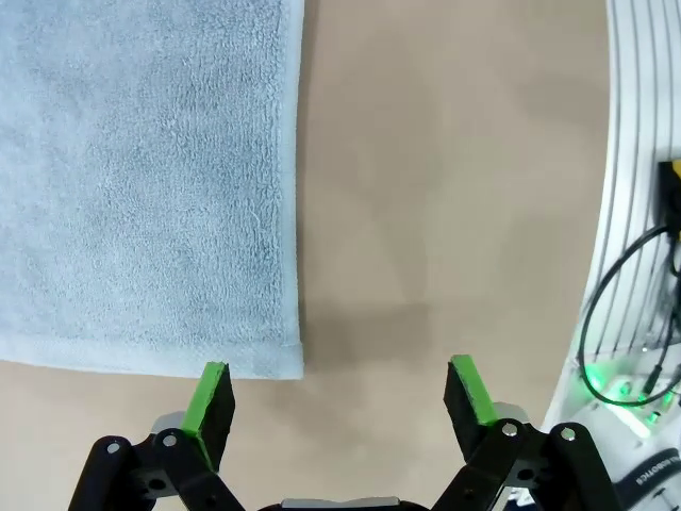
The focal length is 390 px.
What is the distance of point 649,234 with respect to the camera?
0.308 m

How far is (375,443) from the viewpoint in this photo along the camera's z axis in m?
0.190

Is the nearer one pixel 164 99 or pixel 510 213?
pixel 164 99

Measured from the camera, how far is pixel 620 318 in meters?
0.340

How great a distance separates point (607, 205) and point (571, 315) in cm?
20.1

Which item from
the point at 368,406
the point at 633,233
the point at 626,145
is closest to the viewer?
the point at 368,406

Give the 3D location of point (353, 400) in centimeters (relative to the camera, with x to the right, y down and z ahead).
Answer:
(0.8, 6.6, 17.9)

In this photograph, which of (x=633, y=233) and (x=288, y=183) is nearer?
(x=288, y=183)

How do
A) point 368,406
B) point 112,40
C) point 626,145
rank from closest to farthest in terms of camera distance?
point 112,40 → point 368,406 → point 626,145

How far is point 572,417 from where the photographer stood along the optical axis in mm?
367

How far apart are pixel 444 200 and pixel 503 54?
6.7 cm

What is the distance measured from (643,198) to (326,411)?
0.362 m

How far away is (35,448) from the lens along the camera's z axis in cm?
18.8

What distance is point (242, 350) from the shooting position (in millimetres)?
166

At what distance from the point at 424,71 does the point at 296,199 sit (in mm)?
70

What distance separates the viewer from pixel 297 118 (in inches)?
5.34

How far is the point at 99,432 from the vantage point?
7.14 inches

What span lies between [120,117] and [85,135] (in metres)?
0.019

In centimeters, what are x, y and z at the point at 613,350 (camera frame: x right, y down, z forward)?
(31.0, 9.7, 35.0)

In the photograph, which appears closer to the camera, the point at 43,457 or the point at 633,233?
the point at 43,457

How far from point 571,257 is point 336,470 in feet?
0.546

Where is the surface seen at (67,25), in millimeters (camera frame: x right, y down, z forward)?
(-115, -102, 112)

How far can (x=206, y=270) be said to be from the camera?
0.501 feet
